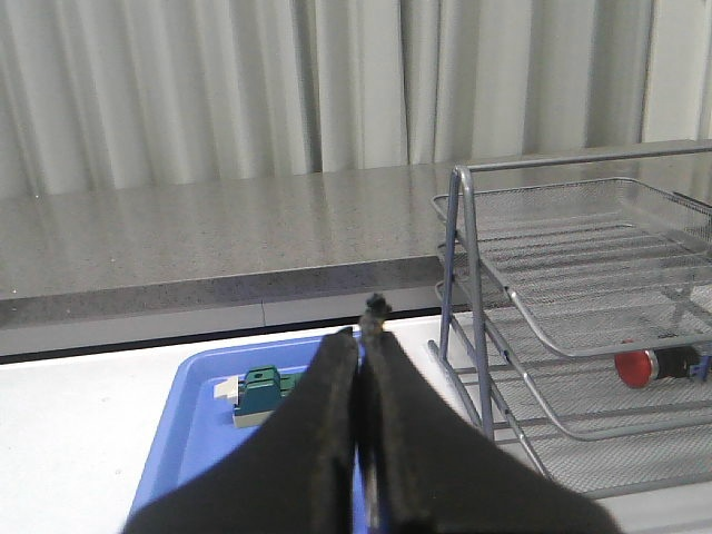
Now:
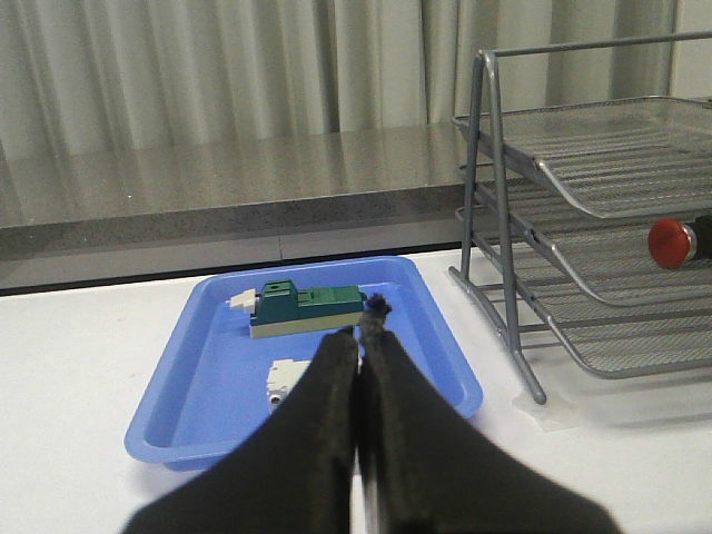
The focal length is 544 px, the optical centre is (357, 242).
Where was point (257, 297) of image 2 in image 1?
[240, 385]
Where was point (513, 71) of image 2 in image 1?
[492, 114]
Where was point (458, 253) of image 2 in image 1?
[437, 322]
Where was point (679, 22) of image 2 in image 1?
[651, 67]
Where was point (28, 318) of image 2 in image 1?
[12, 395]
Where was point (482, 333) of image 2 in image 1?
hidden
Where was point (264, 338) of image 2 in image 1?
[247, 428]
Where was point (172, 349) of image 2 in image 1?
[158, 449]
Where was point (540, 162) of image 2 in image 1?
[512, 292]
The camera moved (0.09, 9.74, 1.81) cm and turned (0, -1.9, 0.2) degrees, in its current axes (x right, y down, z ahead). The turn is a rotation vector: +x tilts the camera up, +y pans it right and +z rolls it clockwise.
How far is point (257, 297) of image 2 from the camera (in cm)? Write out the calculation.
Same point in image 1: (240, 385)
Lens distortion: small
Without the rotation = (240, 385) rotated by (0, 1.9, -0.2) degrees = (259, 384)
Parallax in y = 384 - 297 = 87 px
Pixels from centre = 384 - 242 = 142 px
Depth = (focal length * move down - pixels from centre * move ahead) / parallax = (544 * 9.74 - 142 * 1.81) / 87 = (5298.56 - 257.02) / 87 = 5041.54 / 87 = 57.9 cm
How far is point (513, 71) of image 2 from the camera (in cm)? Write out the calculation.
Same point in image 1: (492, 114)
Lens distortion: small
Without the rotation = (492, 114) rotated by (0, 1.9, -0.2) degrees = (511, 112)
Parallax in y = 112 - 71 = 41 px
Pixels from centre = 112 - 242 = -130 px
Depth = (focal length * move down - pixels from centre * move ahead) / parallax = (544 * 9.74 - (-130) * 1.81) / 41 = (5298.56 - (-235.3)) / 41 = 5533.86 / 41 = 135.0 cm
